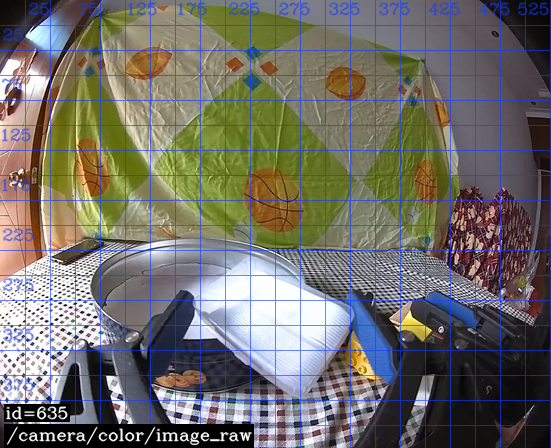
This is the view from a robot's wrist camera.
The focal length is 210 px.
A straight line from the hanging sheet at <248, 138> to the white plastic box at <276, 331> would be 47 cm long.
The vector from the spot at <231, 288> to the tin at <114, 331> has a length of 12 cm.
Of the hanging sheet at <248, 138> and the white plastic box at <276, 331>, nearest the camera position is the white plastic box.
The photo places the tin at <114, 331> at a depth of 12 cm.
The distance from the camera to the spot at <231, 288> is 12 cm.
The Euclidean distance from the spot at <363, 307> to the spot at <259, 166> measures 45 cm.
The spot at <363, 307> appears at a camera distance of 9 cm.
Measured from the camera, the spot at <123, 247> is 45 cm away.
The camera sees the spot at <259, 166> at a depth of 49 cm.
